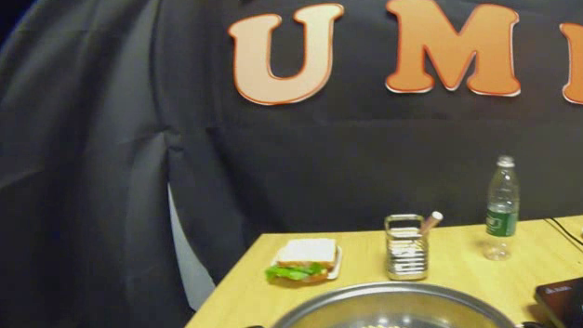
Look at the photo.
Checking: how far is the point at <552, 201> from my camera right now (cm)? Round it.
about 62 cm

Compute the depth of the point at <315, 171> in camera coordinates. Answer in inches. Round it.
about 33 in

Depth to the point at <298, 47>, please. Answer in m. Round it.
about 0.76 m

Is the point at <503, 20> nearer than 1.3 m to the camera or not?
yes

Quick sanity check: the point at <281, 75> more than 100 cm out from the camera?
no

